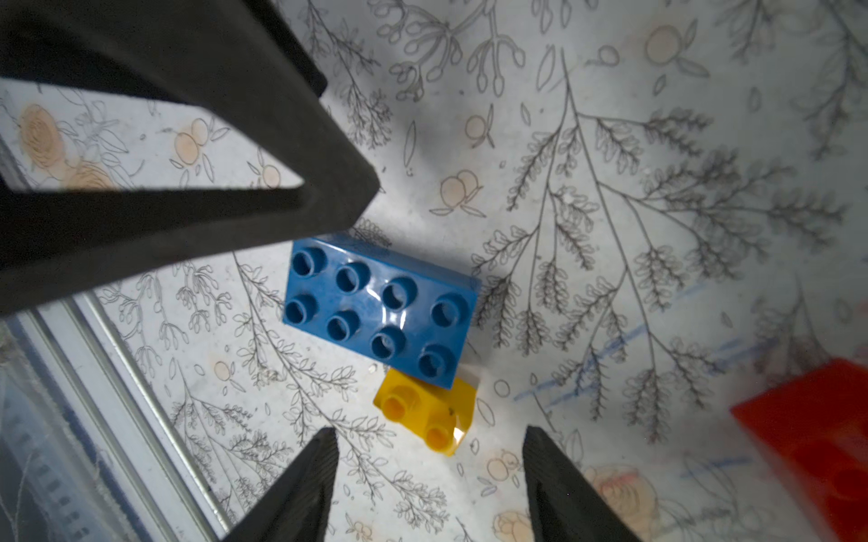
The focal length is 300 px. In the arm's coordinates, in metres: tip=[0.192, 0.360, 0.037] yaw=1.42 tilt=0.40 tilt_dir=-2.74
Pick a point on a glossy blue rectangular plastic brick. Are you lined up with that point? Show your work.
Glossy blue rectangular plastic brick: at (381, 310)
Going straight down, the gripper lands at: (433, 439)
Error right in the image: about -0.018 m
Error up in the image: about 0.038 m
Image right, in the arm's axes = (cos(yaw), sin(yaw)) = (cos(1.42), sin(1.42)) = (0.150, 0.989)
Image up, in the arm's axes = (-sin(yaw), cos(yaw)) = (-0.989, 0.150)
Move = error right * image right + error up * image up = -0.018 * (0.150, 0.989) + 0.038 * (-0.989, 0.150) = (-0.040, -0.012) m
Target = tip + move = (0.192, 0.360) + (-0.040, -0.012) = (0.152, 0.348) m
Length of the move = sqrt((-0.040)^2 + (-0.012)^2) = 0.042 m
Lined up (within 0.02 m)? 0.042 >= 0.02, so no
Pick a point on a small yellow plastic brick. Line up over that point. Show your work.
Small yellow plastic brick: at (412, 399)
Going straight down, the gripper lands at: (433, 439)
Error right in the image: about -0.008 m
Error up in the image: about 0.010 m
Image right, in the arm's axes = (cos(yaw), sin(yaw)) = (cos(1.42), sin(1.42)) = (0.150, 0.989)
Image up, in the arm's axes = (-sin(yaw), cos(yaw)) = (-0.989, 0.150)
Move = error right * image right + error up * image up = -0.008 * (0.150, 0.989) + 0.010 * (-0.989, 0.150) = (-0.011, -0.006) m
Target = tip + move = (0.192, 0.360) + (-0.011, -0.006) = (0.181, 0.354) m
Length of the move = sqrt((-0.011)^2 + (-0.006)^2) = 0.013 m
Lined up before moving (within 0.02 m)? 0.013 < 0.02, so yes
